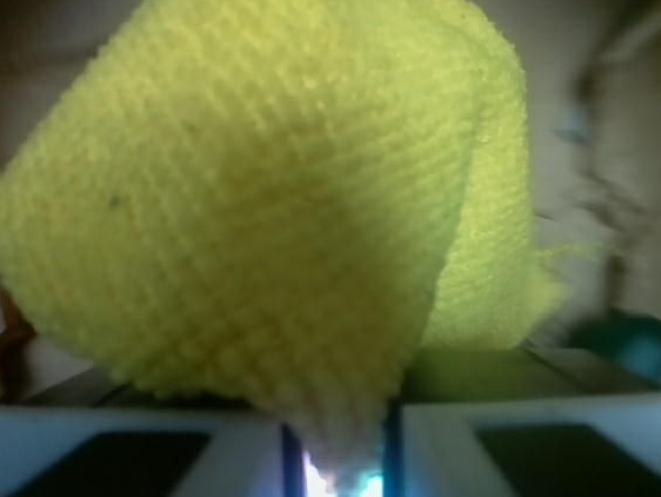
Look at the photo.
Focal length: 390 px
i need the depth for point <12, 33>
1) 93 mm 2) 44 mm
1
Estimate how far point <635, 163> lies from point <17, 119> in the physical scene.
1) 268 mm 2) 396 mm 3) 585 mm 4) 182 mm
4
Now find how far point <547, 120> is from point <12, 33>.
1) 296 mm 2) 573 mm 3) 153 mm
3
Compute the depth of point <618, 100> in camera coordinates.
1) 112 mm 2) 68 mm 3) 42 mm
1
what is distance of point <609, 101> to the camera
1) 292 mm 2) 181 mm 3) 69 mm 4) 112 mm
4
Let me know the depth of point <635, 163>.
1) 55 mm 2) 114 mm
2
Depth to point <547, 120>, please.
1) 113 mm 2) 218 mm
1
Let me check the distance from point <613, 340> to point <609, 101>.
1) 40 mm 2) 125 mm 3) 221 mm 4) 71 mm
4
